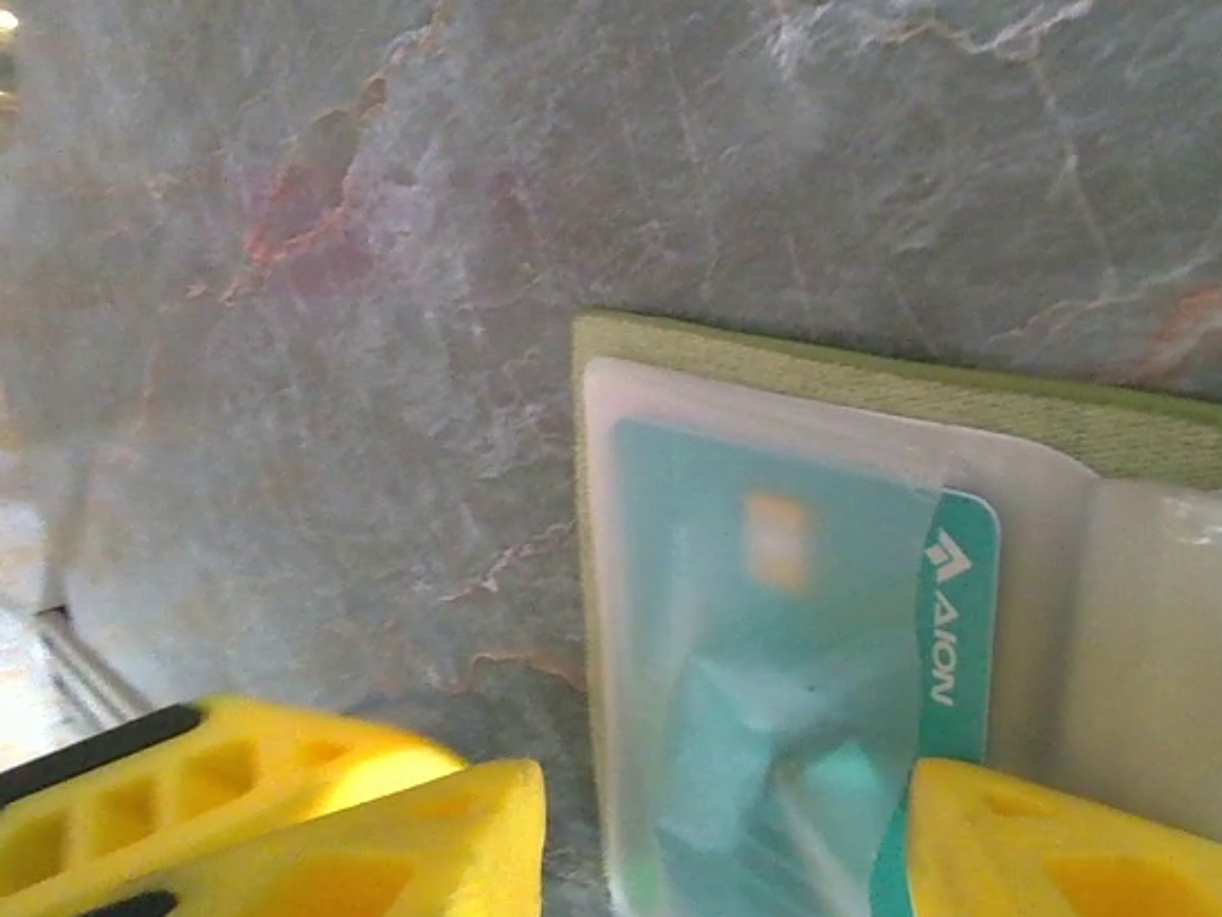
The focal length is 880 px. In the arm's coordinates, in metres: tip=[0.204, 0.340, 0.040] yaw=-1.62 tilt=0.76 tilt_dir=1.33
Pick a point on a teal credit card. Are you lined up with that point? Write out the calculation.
Teal credit card: pixel (805, 652)
Going straight down, the gripper lands at: (818, 738)
Offset right in the image ≈ -0.004 m
Offset up in the image ≈ 0.011 m
Image right, in the arm's axes = (cos(yaw), sin(yaw)) = (cos(-1.62), sin(-1.62)) = (-0.049, -0.999)
Image up, in the arm's axes = (-sin(yaw), cos(yaw)) = (0.999, -0.049)
Move = offset right × image right + offset up × image up = -0.004 × (-0.049, -0.999) + 0.011 × (0.999, -0.049) = (0.011, 0.003) m
New position = tip + move = (0.204, 0.340) + (0.011, 0.003) = (0.215, 0.343) m
Length of the move = √(0.011² + 0.003²) = 0.011 m
Lined up (within 0.02 m)? 0.011 < 0.02, so yes
